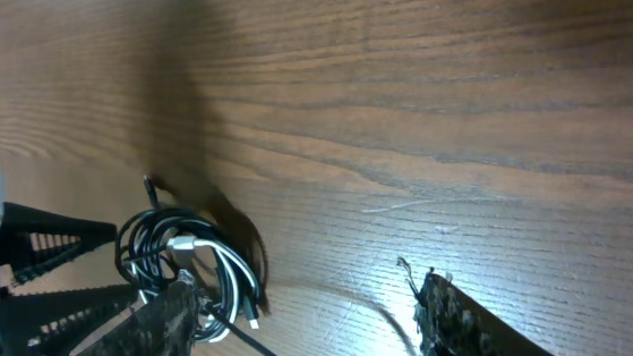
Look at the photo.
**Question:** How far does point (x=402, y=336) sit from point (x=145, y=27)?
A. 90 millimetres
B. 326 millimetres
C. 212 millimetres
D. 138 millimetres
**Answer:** B. 326 millimetres

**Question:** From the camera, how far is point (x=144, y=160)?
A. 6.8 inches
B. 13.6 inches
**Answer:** B. 13.6 inches

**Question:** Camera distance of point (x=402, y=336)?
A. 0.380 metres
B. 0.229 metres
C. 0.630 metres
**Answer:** B. 0.229 metres

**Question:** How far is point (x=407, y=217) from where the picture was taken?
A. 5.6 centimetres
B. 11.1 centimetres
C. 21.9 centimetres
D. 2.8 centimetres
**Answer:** C. 21.9 centimetres

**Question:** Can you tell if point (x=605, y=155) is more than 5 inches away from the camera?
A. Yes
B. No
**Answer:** A. Yes

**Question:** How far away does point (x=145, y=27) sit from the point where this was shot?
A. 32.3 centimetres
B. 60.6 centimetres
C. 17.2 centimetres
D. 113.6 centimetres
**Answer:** A. 32.3 centimetres

